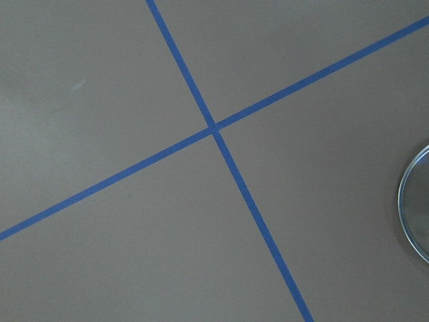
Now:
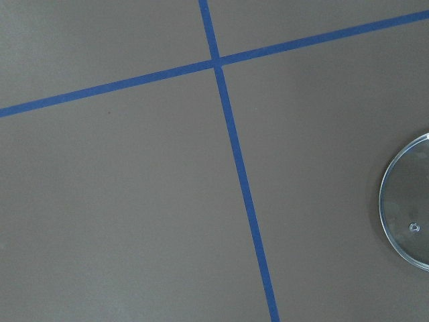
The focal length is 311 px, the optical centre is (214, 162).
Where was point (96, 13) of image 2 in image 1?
[102, 114]
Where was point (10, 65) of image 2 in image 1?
[40, 175]
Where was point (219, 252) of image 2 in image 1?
[258, 304]
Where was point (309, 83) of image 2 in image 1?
[301, 125]
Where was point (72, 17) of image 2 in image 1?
[84, 122]
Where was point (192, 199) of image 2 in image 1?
[220, 258]
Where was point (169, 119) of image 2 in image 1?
[183, 188]
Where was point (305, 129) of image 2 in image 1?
[309, 167]
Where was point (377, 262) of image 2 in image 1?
[418, 281]
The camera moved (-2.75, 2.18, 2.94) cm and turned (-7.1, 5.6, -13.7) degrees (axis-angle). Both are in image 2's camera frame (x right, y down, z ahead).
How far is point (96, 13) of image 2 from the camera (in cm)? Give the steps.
In image 1: (102, 114)
Lens distortion: small
Corrected for the turn = (102, 114) rotated by (7.1, -5.6, 13.7) degrees = (83, 40)
Disparity in y = 40 - 13 = 27 px
Pixels from centre = 40 - 162 = -122 px
Depth = (focal length × move down - pixels from centre × move ahead) / disparity = (311 × 2.18 - (-122) × 2.94) / 27 = (677.98 - (-358.68)) / 27 = 1036.66 / 27 = 38.4 cm
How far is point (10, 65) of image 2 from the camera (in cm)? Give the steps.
In image 1: (40, 175)
Lens distortion: small
Corrected for the turn = (40, 175) rotated by (7.1, -5.6, 13.7) degrees = (2, 88)
Disparity in y = 88 - 65 = 23 px
Pixels from centre = 88 - 162 = -74 px
Depth = (focal length × move down - pixels from centre × move ahead) / disparity = (311 × 2.18 - (-74) × 2.94) / 23 = (677.98 - (-217.56)) / 23 = 895.54 / 23 = 38.9 cm
